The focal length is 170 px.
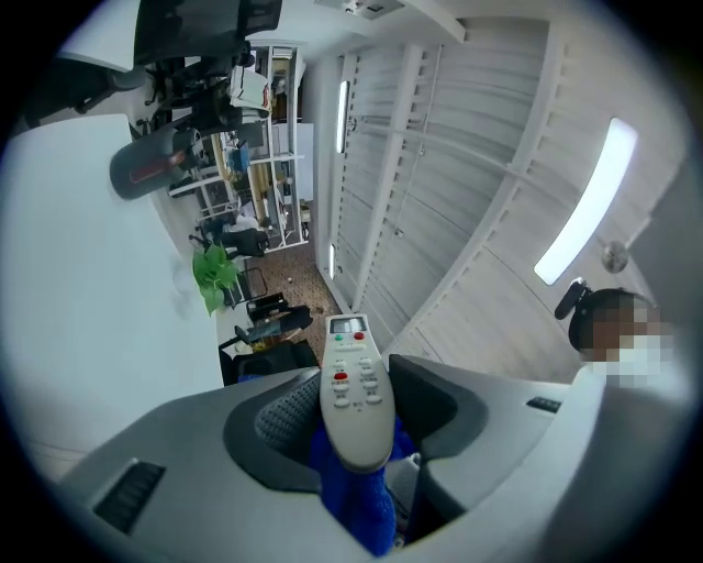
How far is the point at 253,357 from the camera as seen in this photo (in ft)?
4.024

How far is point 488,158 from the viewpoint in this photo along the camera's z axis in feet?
3.628

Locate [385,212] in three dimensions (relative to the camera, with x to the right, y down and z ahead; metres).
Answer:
(0.521, -1.091, 2.623)

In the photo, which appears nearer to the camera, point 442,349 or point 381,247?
point 442,349

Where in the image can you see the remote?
[355, 378]

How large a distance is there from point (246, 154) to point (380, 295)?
3.448 metres

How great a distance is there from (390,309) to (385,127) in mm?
3188

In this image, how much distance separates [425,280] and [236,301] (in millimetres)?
3172

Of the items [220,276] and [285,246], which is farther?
[285,246]

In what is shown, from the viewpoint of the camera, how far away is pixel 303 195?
4.327 m

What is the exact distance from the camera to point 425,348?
2.680 m

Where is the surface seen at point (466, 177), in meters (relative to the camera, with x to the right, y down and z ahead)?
(1.194, -1.070, 1.399)

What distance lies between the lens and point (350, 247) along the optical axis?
408.5cm

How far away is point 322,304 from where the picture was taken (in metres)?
4.940

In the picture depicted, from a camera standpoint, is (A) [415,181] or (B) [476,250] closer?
(B) [476,250]

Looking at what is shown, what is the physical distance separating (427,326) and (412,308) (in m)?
0.431

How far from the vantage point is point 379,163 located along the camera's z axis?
2329 mm

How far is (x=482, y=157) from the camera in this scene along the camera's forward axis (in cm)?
114.6
